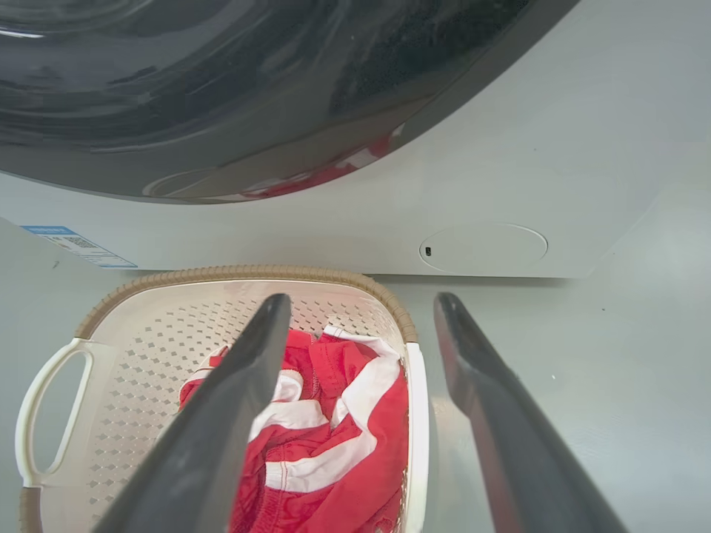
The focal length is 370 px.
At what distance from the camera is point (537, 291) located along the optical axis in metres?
0.38

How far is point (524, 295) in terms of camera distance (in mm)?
379

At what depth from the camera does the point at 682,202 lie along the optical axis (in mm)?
376

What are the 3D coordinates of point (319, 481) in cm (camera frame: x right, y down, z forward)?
(-2.9, 16.8, 27.1)

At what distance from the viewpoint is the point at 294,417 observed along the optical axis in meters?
0.30

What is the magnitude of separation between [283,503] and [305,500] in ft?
0.06

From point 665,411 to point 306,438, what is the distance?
31.8cm

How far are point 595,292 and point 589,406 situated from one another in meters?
0.12

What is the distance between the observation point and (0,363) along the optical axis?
48.0 cm

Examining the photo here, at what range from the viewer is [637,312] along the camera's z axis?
339 mm

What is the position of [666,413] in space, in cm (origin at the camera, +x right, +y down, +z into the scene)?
(27.8, 13.0, 29.2)

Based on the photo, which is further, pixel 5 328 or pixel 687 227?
pixel 5 328

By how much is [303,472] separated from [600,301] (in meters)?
0.33

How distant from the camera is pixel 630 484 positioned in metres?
0.28

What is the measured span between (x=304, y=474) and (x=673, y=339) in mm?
359

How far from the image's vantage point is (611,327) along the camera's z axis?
1.112 feet

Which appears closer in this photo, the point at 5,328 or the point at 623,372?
the point at 623,372

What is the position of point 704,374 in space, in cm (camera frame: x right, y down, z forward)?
(31.9, 9.7, 29.7)

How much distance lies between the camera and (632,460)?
283mm

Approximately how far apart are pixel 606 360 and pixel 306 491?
298mm
